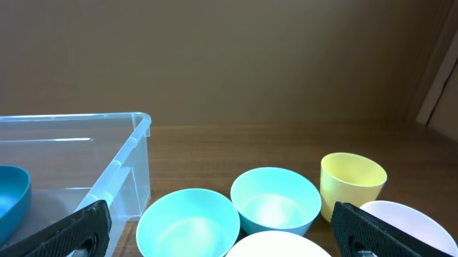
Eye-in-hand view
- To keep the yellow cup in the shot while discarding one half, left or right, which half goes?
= left
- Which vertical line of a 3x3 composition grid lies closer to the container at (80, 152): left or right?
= left
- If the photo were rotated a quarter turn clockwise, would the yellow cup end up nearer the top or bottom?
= bottom
